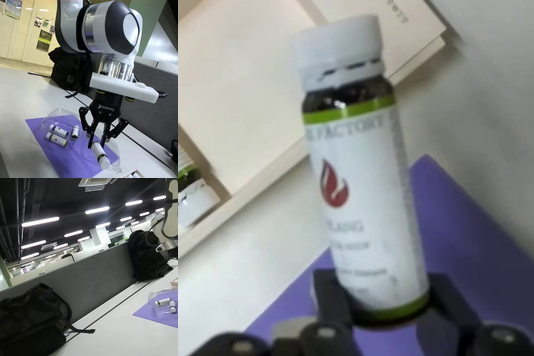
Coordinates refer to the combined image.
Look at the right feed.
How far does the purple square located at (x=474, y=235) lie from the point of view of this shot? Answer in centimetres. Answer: 27.6 cm
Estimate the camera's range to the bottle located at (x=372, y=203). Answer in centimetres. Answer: 14.4 cm
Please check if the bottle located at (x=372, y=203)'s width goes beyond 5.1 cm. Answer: nope
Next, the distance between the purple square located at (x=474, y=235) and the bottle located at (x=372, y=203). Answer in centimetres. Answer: 14.9 cm
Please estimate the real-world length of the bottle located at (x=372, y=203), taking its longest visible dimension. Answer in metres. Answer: 0.076 m
